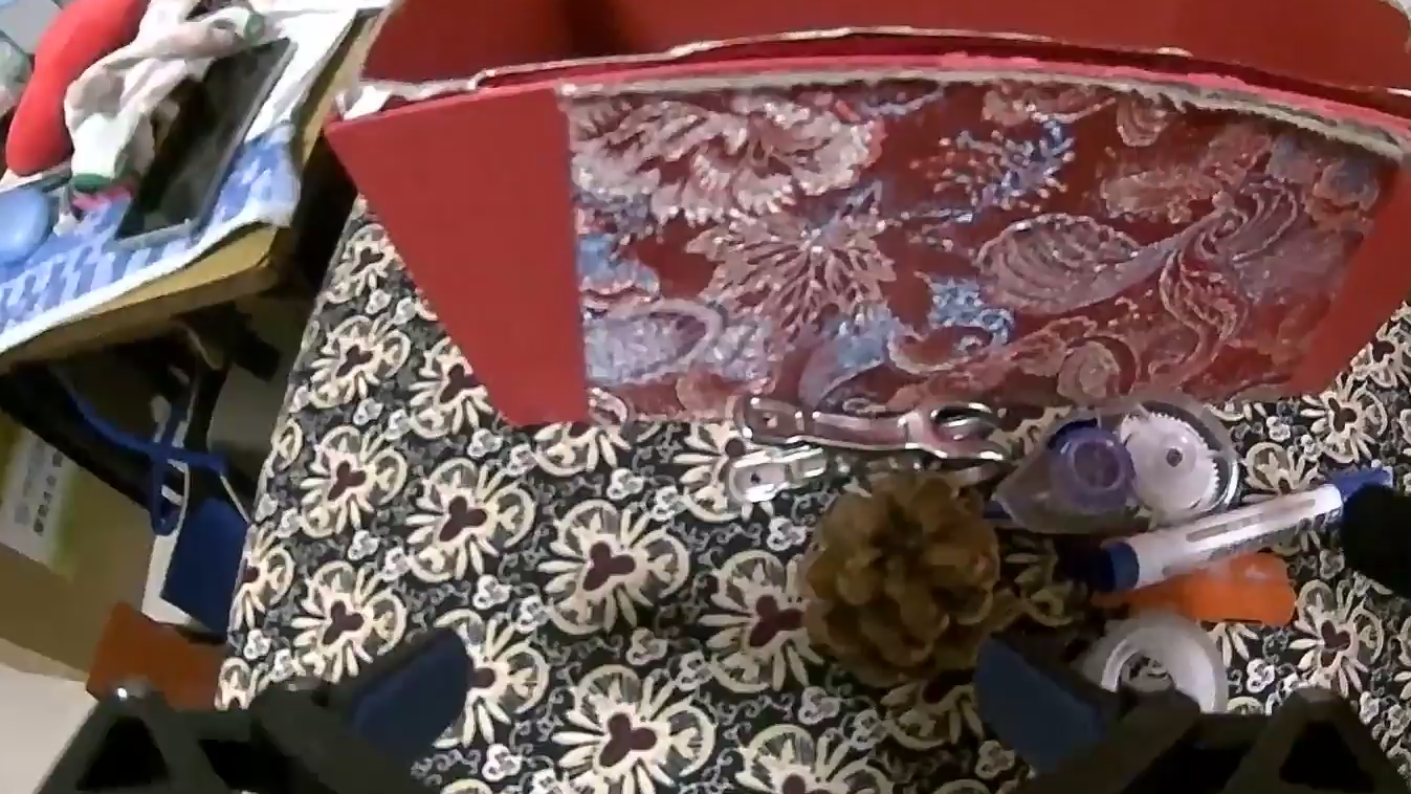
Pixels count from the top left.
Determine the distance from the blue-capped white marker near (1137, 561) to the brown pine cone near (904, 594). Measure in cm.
6.6 cm

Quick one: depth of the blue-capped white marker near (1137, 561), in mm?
184 mm

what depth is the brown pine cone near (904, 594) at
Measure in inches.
7.0 in

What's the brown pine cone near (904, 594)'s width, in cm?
5.1 cm

